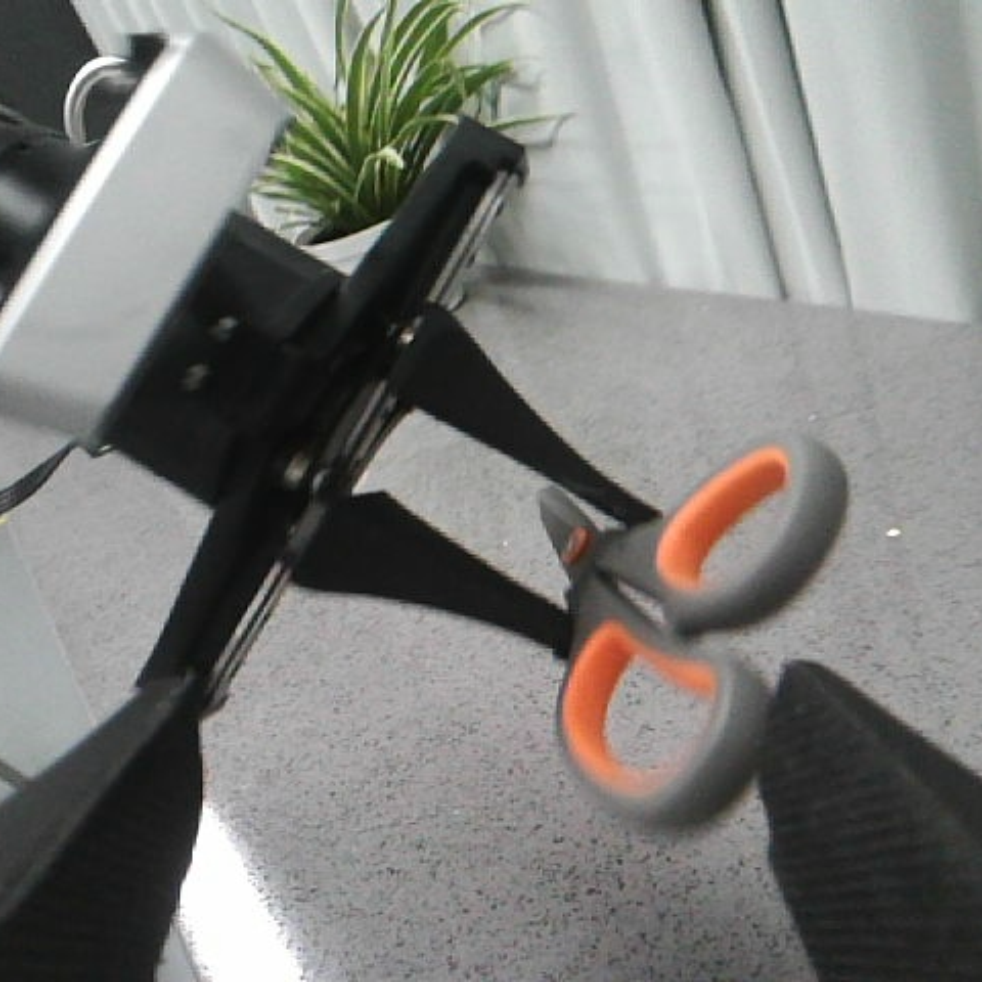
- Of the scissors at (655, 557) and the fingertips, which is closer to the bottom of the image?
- The fingertips are closer to the bottom edge than the scissors at (655, 557).
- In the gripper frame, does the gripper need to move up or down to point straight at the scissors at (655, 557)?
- It's down.
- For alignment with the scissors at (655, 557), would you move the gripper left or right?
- The scissors at (655, 557)? right.
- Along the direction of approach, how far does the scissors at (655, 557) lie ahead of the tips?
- 92 mm more.
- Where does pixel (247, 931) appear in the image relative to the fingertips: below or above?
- Pixel (247, 931) appears below the fingertips in the image.
